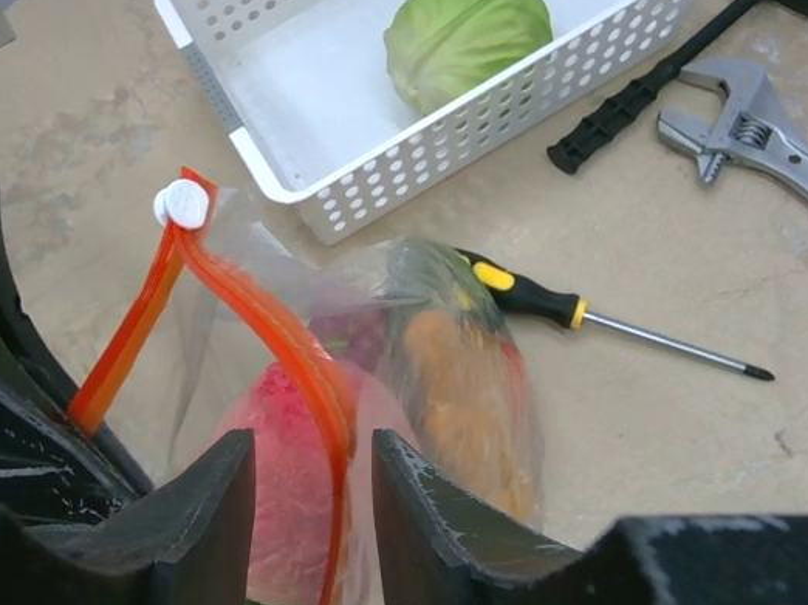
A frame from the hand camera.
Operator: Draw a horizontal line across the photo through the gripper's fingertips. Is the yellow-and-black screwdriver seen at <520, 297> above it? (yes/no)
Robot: yes
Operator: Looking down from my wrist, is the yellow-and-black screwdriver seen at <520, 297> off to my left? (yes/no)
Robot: no
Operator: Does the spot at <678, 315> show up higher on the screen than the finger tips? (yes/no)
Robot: yes
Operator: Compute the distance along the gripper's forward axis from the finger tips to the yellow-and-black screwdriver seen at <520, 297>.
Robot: 18.4 centimetres
